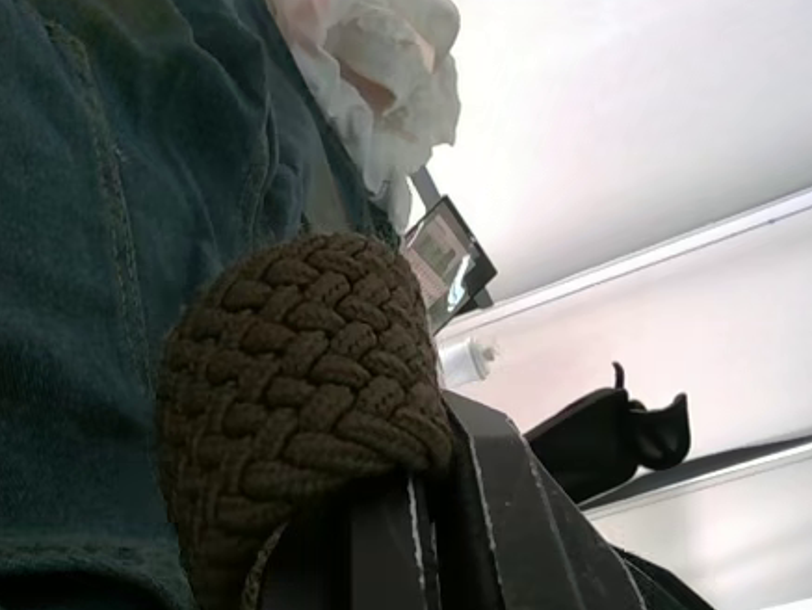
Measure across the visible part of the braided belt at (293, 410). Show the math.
Real span: about 4.2 cm
Endpoints: (178, 531), (416, 284)
Apparent span = sqrt((416 - 178)^2 + (531 - 284)^2) = 343 px
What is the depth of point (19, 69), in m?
0.194
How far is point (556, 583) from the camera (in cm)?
6.2
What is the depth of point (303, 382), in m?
0.075
